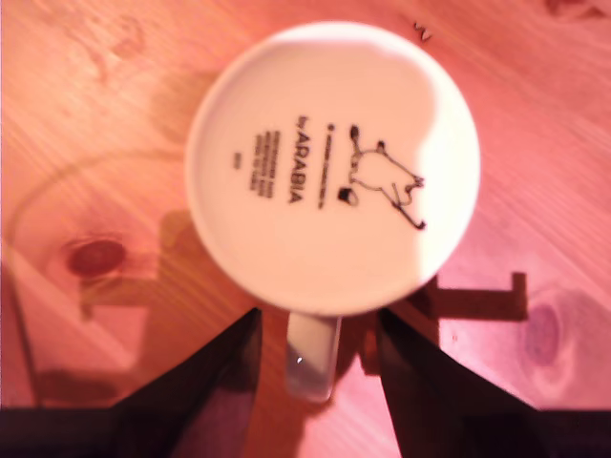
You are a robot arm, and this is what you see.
* **the surface at 389,28 z-depth (centimeters):** 18.4
* **the handle near 310,363 depth from viewpoint (centimeters):** 12.6
* **the surface at 152,317 → the handle near 310,363 length (centimeters):** 9.5
* **deeper object, the surface at 238,82 vs the surface at 152,317:** surface at 152,317
* **estimated depth of the surface at 63,355 (centimeters):** 19.4
* **camera-to-surface at 301,253 distance (centimeters):** 10.4
* **range the surface at 63,355 to the surface at 301,253 (centimeters):** 14.9
* **estimated depth of the surface at 65,175 (centimeters):** 19.7
